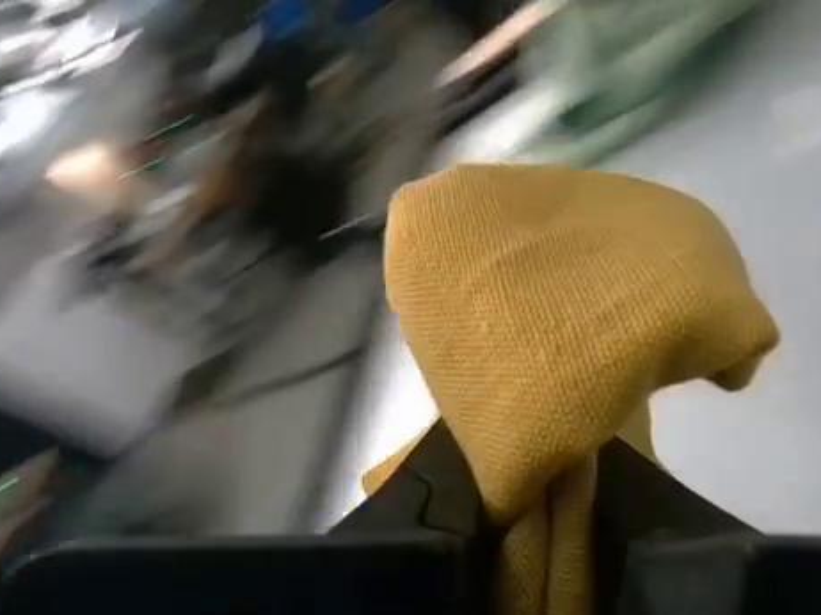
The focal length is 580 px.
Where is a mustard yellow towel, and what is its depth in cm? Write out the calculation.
Location: (573, 301)
Opposite edges: (450, 426), (771, 320)
Size in the image = sqrt((771 - 450)^2 + (426 - 320)^2) = 338 px
True size: about 4.8 cm
Distance = focal length * true size / size in the image = 580 * 4.8 / 338 = 8.2 cm
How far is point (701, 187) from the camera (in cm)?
31.3
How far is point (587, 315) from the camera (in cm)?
7.3
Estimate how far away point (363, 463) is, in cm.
41.7
